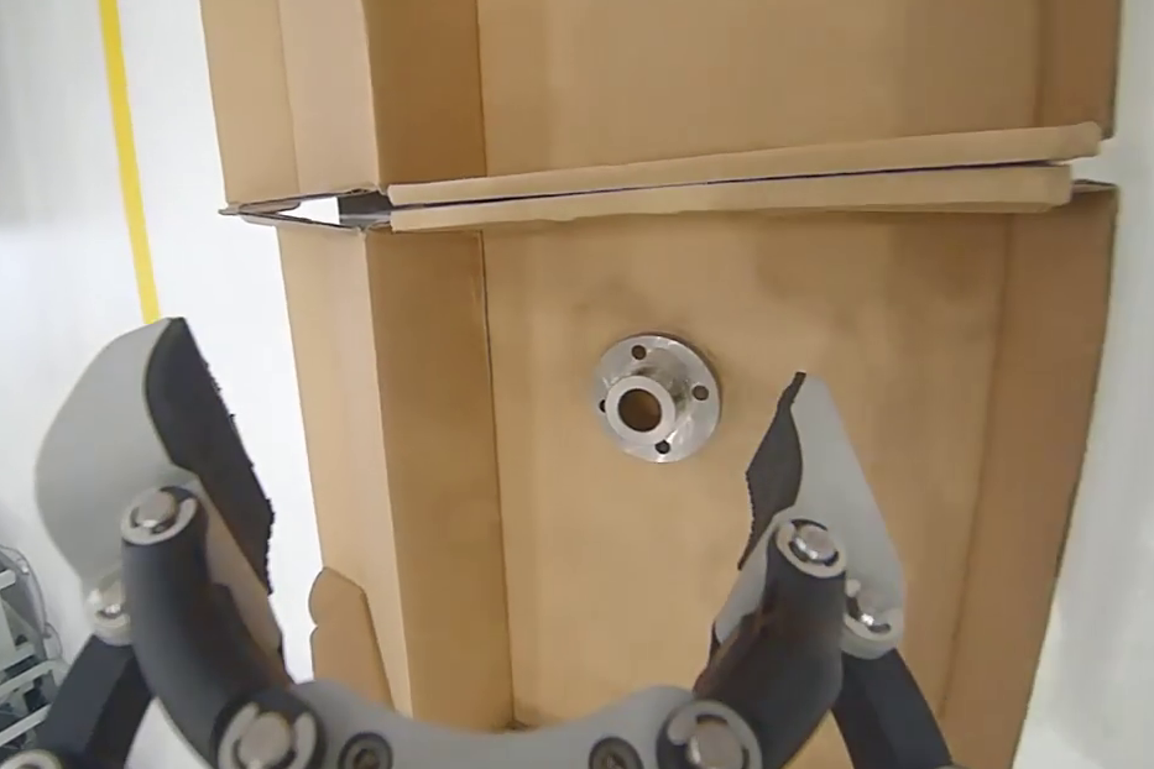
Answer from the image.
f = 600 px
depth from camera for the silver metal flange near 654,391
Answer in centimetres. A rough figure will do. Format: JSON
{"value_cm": 23}

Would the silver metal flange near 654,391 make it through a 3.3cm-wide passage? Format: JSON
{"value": false}

